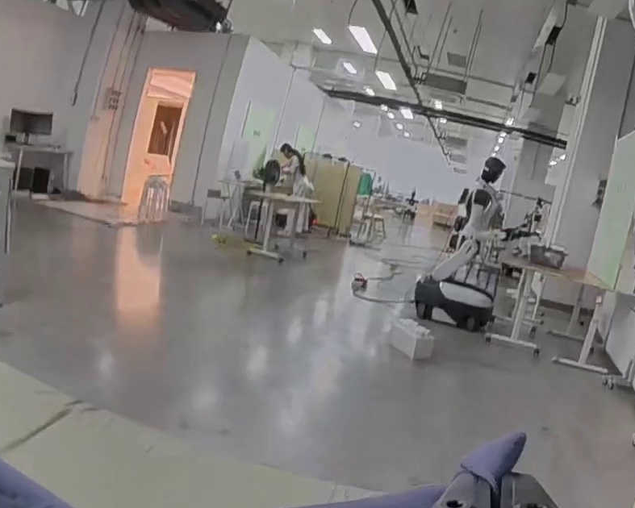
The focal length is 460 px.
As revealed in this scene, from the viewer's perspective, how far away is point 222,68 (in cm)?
690.8

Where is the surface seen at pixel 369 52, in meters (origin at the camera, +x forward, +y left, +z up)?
(7.205, -0.669, 3.313)

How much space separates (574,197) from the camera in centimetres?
489.8

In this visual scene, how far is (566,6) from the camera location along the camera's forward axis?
521.0 cm

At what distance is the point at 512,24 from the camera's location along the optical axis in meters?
6.331

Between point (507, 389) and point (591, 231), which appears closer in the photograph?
point (507, 389)

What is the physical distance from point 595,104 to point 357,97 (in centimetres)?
358.9

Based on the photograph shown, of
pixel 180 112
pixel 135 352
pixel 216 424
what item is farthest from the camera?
pixel 180 112

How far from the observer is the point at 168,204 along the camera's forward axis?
714.6cm

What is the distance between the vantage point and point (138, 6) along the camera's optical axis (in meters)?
6.364

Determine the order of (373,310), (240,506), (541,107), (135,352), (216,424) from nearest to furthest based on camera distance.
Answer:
1. (240,506)
2. (216,424)
3. (135,352)
4. (373,310)
5. (541,107)

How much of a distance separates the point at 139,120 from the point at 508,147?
593.1 cm

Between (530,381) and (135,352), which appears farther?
(530,381)

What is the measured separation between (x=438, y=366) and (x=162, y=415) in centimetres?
179.3

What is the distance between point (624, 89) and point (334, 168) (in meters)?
4.270

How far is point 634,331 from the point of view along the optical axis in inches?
112.33

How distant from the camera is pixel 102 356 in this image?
2395 millimetres

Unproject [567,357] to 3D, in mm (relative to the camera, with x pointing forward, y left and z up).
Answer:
(3349, -2050, -882)

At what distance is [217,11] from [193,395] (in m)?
6.511

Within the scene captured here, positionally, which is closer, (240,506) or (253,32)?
(240,506)

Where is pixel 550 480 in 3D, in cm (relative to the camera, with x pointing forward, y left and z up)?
(161.8, -93.5, -99.3)

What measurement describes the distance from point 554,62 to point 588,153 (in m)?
2.020

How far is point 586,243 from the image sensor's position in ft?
15.821
